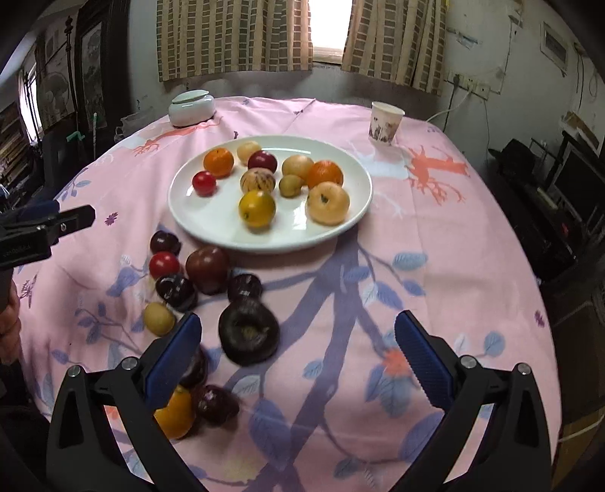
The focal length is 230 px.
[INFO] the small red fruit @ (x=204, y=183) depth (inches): 11
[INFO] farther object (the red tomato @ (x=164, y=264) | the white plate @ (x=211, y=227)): white plate
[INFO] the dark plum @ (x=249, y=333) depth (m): 0.15
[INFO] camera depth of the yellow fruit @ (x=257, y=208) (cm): 22
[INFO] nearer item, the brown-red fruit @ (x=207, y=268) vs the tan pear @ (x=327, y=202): brown-red fruit
